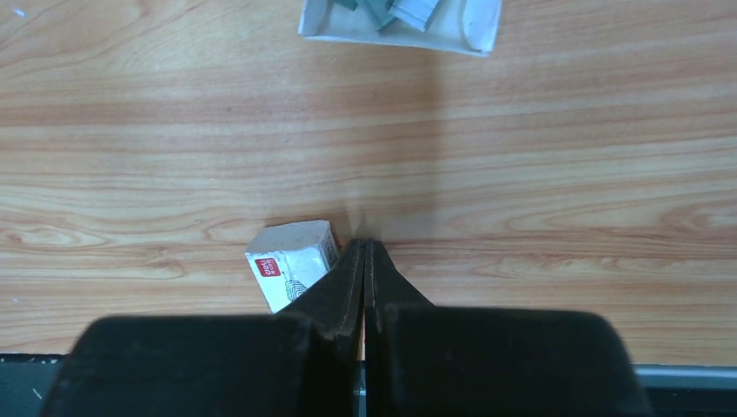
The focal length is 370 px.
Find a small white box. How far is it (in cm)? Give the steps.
Location: (461, 30)
Edge pixels: (299, 28), (496, 28)
Span in the image = 496 − 299 = 197 px
True span ≈ 5.3 cm
Depth = focal length × true span ÷ span in the image = 370 × 5.3 ÷ 197 = 10.0 cm
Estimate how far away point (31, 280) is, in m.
0.179
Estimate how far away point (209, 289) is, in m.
0.170
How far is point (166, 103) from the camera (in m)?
0.132
